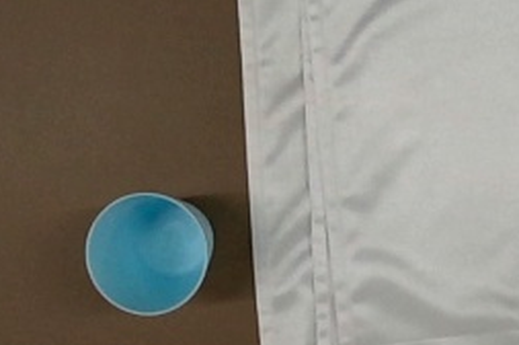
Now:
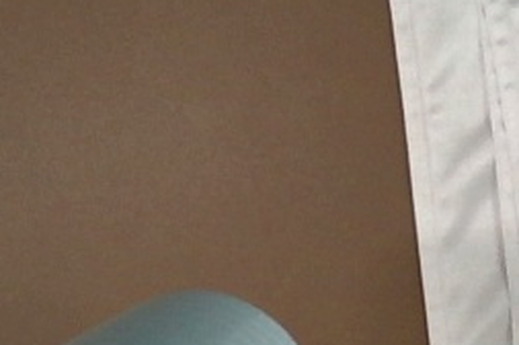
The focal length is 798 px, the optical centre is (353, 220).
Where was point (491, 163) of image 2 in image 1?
[302, 105]
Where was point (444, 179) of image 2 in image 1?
[268, 114]
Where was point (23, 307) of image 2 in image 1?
out of view
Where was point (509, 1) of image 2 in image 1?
out of view
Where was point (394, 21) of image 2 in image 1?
out of view
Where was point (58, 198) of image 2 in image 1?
out of view
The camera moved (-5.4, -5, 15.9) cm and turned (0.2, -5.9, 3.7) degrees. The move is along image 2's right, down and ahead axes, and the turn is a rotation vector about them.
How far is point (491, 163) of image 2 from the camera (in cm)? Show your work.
Same point in image 1: (302, 105)
Lens distortion: small
Without the rotation = (302, 105) rotated by (-0.2, 5.9, -3.7) degrees = (377, 109)
Parallax in x = 377 - 491 = -114 px
Pixels from centre = 377 - 353 = 24 px
Depth = (focal length * move right - pixels from centre * move ahead) / parallax = (798 * (-5.4) - 24 * 15.9) / (-114) = (-4309.2 - 381.6) / (-114) = -4690.8 / (-114) = 41.1 cm
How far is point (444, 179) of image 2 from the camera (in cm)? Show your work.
Same point in image 1: (268, 114)
Lens distortion: small
Without the rotation = (268, 114) rotated by (-0.2, 5.9, -3.7) degrees = (344, 120)
Parallax in x = 344 - 444 = -100 px
Pixels from centre = 344 - 353 = -9 px
Depth = (focal length * move right - pixels from centre * move ahead) / parallax = (798 * (-5.4) - (-9) * 15.9) / (-100) = (-4309.2 - (-143.1)) / (-100) = -4166.1 / (-100) = 41.7 cm
